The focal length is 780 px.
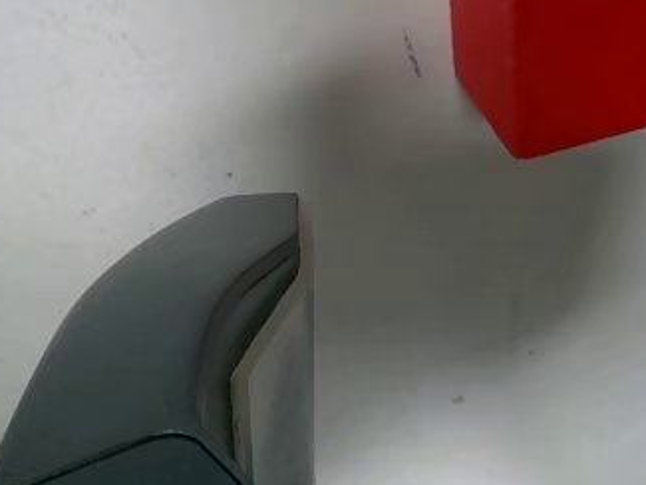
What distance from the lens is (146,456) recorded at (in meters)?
0.072

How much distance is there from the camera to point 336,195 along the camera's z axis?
198 mm

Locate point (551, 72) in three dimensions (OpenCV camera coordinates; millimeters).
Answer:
(42, -31, 148)

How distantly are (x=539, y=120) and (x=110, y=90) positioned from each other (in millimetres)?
90

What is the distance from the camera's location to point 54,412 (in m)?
0.077

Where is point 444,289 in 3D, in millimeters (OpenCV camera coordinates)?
(35, 14, 224)

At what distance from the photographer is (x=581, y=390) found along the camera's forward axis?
10.38 inches

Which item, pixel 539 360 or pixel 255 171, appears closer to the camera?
pixel 255 171

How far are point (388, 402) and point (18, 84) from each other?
0.147 meters

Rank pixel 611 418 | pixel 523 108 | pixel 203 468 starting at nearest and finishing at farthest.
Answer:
1. pixel 203 468
2. pixel 523 108
3. pixel 611 418

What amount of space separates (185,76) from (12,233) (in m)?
0.058

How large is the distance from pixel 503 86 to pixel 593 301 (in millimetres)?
110

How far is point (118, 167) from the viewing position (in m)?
0.182

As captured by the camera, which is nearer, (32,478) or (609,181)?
(32,478)

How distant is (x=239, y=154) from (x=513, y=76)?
0.222 ft

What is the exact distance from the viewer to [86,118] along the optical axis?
6.80 inches

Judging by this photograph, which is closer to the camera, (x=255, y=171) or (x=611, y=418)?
(x=255, y=171)

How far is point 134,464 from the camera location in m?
0.071

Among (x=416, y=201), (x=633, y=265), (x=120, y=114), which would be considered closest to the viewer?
(x=120, y=114)

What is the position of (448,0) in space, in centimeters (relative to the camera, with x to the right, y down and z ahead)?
(2.7, -5.2, 17.5)

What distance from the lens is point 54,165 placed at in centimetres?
17.8

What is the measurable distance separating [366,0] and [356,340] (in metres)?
0.099

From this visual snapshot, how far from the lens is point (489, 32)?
0.504ft
